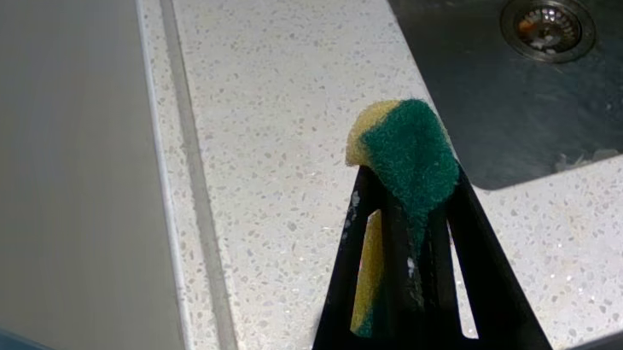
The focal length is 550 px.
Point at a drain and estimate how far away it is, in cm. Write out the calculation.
Position in the image: (547, 26)
Opposite edges: (501, 26), (594, 26)
Apparent size = 594 - 501 = 93 px
Real size ≈ 12.0 cm
Distance from the camera = focal length × real size / apparent size = 550 × 12.0 / 93 = 71.0 cm
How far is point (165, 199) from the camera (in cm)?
29.9
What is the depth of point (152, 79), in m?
0.330
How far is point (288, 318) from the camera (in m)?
0.316
